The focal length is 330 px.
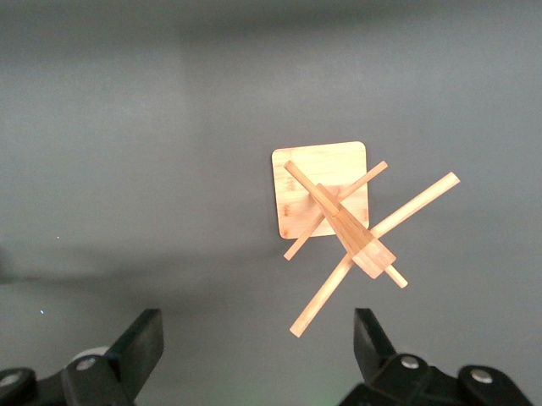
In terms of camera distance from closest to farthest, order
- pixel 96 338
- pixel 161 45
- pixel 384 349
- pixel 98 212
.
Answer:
pixel 384 349, pixel 161 45, pixel 98 212, pixel 96 338

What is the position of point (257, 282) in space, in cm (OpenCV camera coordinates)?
(-3.1, 14.8, 61.6)

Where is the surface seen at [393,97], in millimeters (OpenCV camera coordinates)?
(204, -182, 555)

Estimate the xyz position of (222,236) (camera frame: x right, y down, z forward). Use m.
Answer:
(-0.094, 0.059, 0.599)

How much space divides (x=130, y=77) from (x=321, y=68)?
322mm

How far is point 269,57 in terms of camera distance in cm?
54.4

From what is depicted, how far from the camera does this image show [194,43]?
0.540 meters

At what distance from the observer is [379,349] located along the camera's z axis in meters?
0.115

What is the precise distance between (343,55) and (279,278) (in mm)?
408

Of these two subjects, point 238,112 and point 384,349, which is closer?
point 384,349

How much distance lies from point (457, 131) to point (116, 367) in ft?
2.021

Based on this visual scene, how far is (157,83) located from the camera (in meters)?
0.552

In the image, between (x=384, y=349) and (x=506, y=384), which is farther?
(x=384, y=349)

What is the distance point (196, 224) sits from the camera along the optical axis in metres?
0.595

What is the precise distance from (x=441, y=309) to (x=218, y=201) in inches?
18.58

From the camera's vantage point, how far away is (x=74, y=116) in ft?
1.842

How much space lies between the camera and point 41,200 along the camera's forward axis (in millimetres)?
588

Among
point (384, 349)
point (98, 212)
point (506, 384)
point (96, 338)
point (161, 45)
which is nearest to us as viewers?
point (506, 384)

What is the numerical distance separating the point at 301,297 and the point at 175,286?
9.36 inches

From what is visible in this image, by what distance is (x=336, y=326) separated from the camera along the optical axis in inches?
24.88

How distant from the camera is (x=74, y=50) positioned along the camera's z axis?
54.2cm

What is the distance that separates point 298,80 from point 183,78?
194mm
